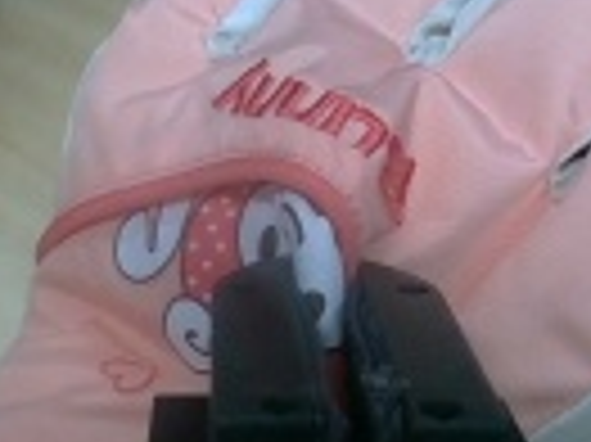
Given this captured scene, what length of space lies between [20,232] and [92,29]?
97 mm

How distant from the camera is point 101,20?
370mm

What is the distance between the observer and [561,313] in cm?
11.3

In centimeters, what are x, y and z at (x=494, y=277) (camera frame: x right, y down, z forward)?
(2.3, 0.7, 11.8)

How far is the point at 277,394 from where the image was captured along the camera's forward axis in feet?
0.260

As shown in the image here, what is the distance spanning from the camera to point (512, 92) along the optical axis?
126mm

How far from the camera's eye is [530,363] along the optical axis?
0.369 feet

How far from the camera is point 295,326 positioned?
92 mm

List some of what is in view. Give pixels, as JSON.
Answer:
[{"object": "glove", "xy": [439, 51]}]

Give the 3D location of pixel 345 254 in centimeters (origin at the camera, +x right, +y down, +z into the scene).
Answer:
(0.5, 0.4, 10.9)

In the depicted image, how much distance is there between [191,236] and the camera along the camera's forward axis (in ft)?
0.399

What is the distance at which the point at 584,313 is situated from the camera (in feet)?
0.367
